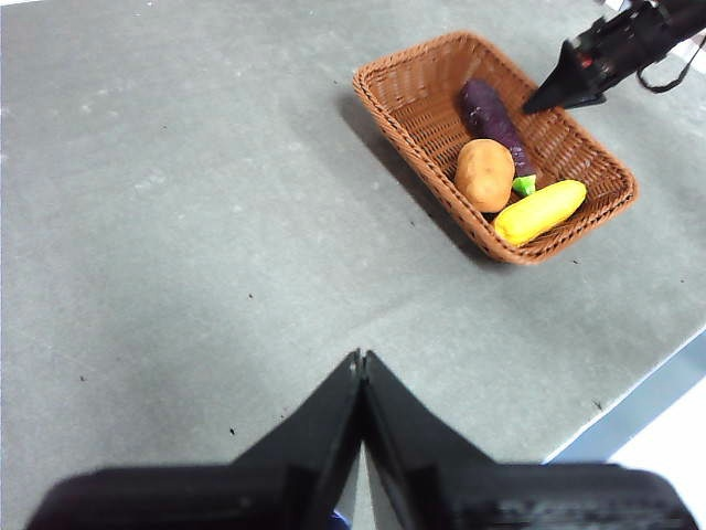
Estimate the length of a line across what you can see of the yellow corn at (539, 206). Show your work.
Physical size: about 3.8 cm
Edges: (533, 195), (551, 227)
Apparent size = sqrt((551 - 533)^2 + (227 - 195)^2) = 37 px
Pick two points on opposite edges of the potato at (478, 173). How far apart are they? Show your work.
Physical size: about 5.6 cm
Edges: (457, 170), (512, 179)
Apparent size = sqrt((512 - 457)^2 + (179 - 170)^2) = 56 px
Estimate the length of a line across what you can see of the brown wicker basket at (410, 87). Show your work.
Physical size: about 28.2 cm
Edges: (398, 53), (580, 235)
Apparent size = sqrt((580 - 398)^2 + (235 - 53)^2) = 257 px
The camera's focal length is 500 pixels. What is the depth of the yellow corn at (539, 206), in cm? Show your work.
Depth = focal length * physical size / apparent size = 500 * 3.8 / 37 = 51.4 cm
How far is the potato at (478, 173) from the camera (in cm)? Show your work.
Depth = focal length * physical size / apparent size = 500 * 5.6 / 56 = 50.0 cm
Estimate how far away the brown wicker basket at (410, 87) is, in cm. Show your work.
Depth = focal length * physical size / apparent size = 500 * 28.2 / 257 = 54.9 cm
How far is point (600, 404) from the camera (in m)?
0.450
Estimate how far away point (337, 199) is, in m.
0.537
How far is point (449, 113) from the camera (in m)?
0.626
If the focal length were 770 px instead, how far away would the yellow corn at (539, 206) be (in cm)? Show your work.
Depth = focal length * physical size / apparent size = 770 * 3.8 / 37 = 79.1 cm
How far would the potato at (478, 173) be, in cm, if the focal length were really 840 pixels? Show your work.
Depth = focal length * physical size / apparent size = 840 * 5.6 / 56 = 84.0 cm
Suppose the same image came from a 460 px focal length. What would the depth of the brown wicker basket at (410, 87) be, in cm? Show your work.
Depth = focal length * physical size / apparent size = 460 * 28.2 / 257 = 50.5 cm
